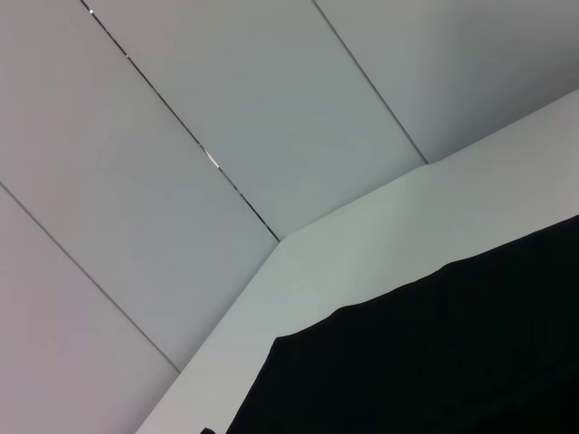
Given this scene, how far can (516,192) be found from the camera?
694mm

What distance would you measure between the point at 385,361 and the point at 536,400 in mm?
189

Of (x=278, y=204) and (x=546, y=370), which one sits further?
(x=278, y=204)

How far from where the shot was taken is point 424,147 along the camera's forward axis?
102.3 centimetres

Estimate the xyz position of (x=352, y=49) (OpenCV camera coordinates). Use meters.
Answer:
(0.102, -0.302, 0.976)

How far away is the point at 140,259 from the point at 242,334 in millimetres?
248

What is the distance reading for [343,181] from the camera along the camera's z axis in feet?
3.686

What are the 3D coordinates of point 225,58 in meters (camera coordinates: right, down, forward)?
(-0.135, -0.315, 1.076)

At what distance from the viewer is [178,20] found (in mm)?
1068

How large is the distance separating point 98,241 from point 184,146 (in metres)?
0.296

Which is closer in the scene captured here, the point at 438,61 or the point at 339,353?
the point at 339,353

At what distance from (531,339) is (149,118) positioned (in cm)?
88.9

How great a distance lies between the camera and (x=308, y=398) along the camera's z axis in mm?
606

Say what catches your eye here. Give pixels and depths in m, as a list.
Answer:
- black shirt (451, 362): 0.494 m

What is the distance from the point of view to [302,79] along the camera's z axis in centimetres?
103.9

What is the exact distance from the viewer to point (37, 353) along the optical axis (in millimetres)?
855

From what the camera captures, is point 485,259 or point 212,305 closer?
point 485,259

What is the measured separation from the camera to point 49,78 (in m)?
1.005
